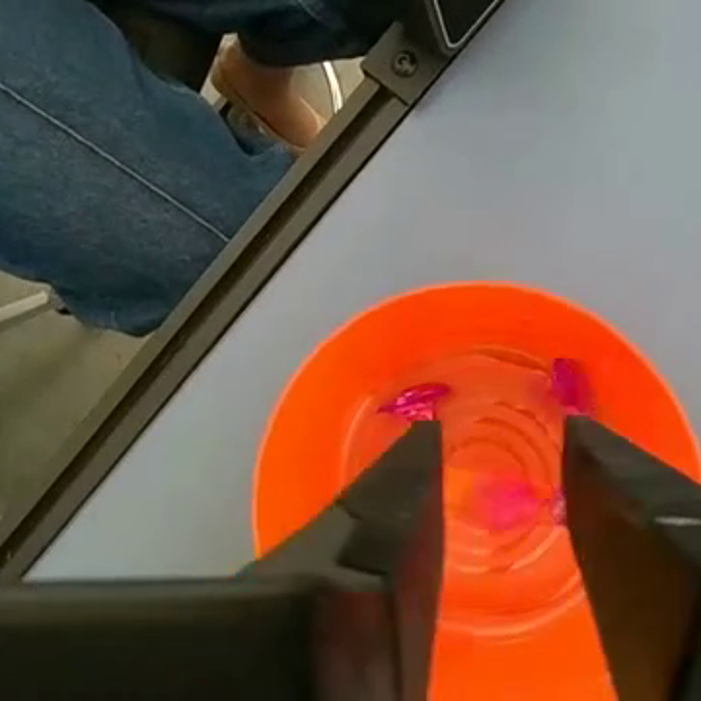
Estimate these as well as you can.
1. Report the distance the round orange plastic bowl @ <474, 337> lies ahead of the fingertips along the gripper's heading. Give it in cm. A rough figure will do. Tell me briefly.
Something like 8 cm.
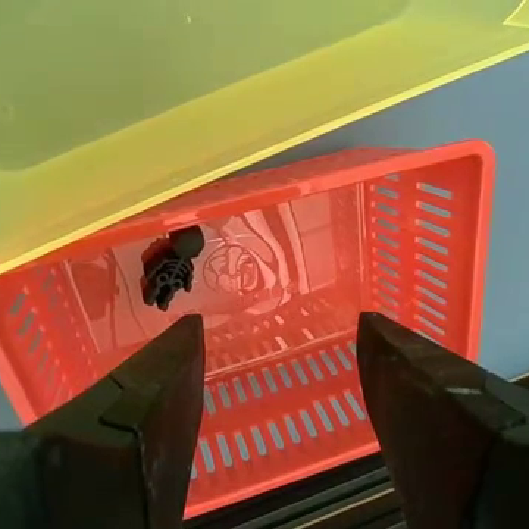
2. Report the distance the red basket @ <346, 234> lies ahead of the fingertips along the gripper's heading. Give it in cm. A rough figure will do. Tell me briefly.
Something like 10 cm.
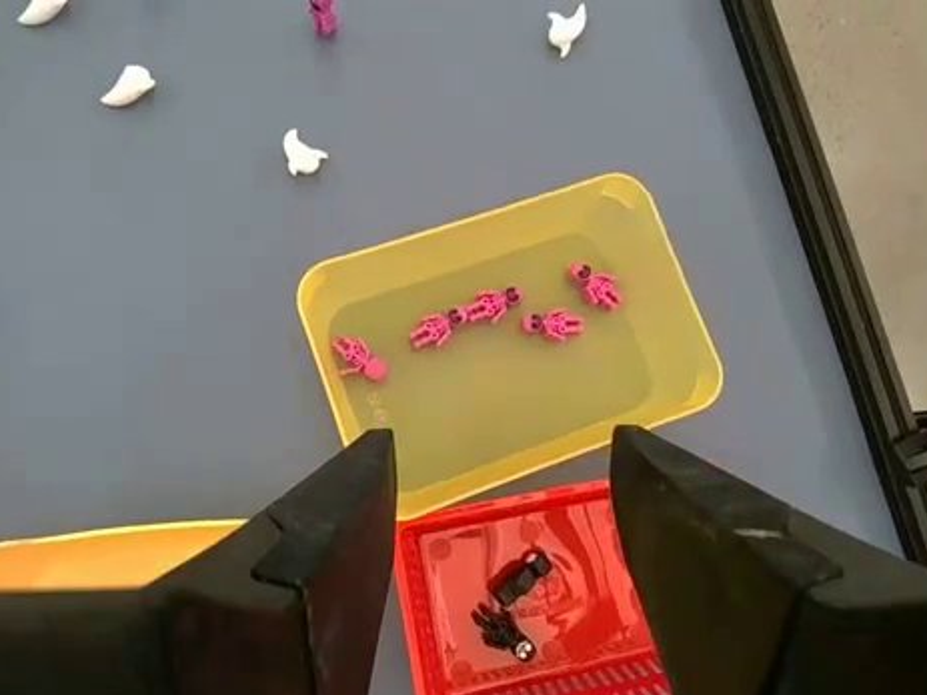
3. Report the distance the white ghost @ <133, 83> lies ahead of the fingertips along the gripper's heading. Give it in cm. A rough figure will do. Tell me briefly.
Something like 31 cm.
